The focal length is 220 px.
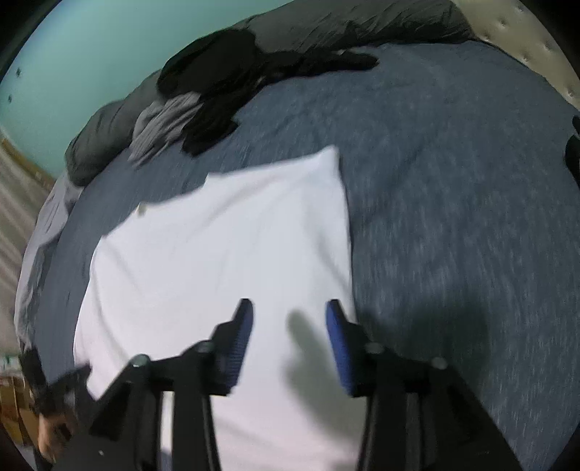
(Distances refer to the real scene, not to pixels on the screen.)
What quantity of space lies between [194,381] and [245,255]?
0.467ft

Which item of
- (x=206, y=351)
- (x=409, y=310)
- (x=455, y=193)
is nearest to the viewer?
(x=206, y=351)

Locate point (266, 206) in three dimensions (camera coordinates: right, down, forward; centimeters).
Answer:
(-2.3, -4.2, 21.4)

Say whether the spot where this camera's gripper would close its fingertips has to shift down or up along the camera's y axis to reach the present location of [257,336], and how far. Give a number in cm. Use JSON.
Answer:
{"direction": "down", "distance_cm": 3.1}

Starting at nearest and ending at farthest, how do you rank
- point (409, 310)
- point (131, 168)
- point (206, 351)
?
point (206, 351) < point (409, 310) < point (131, 168)

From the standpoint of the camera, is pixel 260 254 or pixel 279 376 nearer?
pixel 279 376

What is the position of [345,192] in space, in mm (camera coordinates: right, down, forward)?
(53, -55, 207)

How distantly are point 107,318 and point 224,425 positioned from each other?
23.3 centimetres

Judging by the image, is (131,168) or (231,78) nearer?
(231,78)

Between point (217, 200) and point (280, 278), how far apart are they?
0.13m

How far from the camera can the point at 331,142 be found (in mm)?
253

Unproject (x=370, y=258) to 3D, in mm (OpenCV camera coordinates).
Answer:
(63, 7, 170)

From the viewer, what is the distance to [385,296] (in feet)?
0.50

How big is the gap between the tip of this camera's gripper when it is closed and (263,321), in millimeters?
48

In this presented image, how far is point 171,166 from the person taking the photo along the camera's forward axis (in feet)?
1.26

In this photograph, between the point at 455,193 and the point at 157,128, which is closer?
the point at 455,193

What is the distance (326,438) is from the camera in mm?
113

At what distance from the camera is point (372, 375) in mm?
67

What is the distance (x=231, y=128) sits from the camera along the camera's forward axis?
1.171ft

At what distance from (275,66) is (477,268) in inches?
22.01

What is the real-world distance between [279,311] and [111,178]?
0.78 m

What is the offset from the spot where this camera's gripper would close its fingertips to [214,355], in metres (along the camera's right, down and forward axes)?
(-0.031, 0.005, -0.052)

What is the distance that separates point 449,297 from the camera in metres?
0.13

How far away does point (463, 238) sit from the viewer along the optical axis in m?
0.15

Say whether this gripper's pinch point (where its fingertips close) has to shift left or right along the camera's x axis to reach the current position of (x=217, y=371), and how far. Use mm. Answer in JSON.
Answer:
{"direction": "left", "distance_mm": 29}

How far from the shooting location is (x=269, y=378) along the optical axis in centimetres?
14.7

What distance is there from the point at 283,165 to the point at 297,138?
2.93 inches
